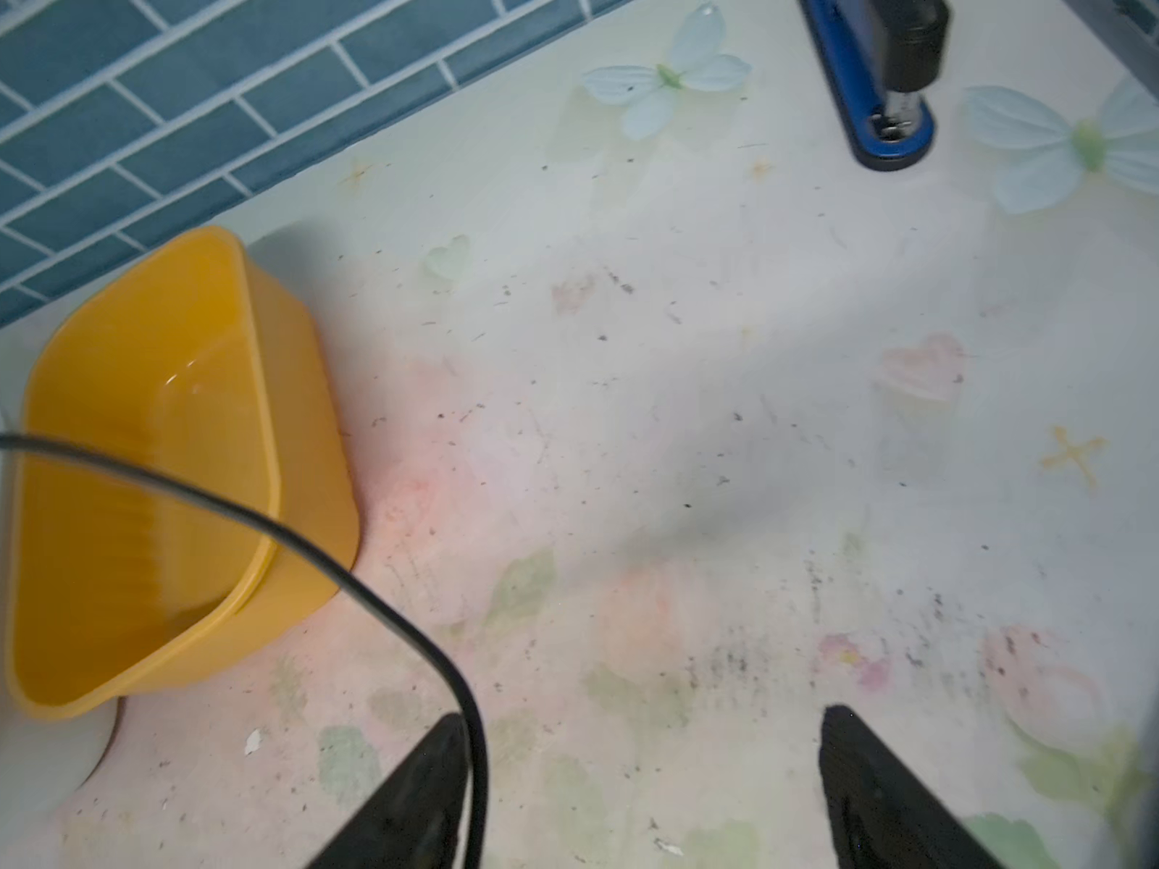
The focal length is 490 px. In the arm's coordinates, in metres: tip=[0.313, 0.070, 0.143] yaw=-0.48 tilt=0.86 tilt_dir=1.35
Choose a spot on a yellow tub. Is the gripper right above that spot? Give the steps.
Yellow tub: pixel (180, 378)
Spot straight below the gripper: (722, 687)
Gap right in the picture ~ -0.377 m
Gap up in the picture ~ 0.191 m
Picture right, in the arm's axes = (cos(yaw), sin(yaw)) = (cos(-0.48), sin(-0.48)) = (0.887, -0.462)
Picture up, in the arm's axes = (-sin(yaw), cos(yaw)) = (0.462, 0.887)
Move = gap right * picture right + gap up * picture up = -0.377 * (0.887, -0.462) + 0.191 * (0.462, 0.887) = (-0.246, 0.344) m
Goal = tip + move = (0.313, 0.070) + (-0.246, 0.344) = (0.067, 0.414) m
Distance to move = sqrt((-0.246)**2 + 0.344**2) = 0.423 m
Lined up (within 0.02 m)? 0.423 >= 0.02, so no
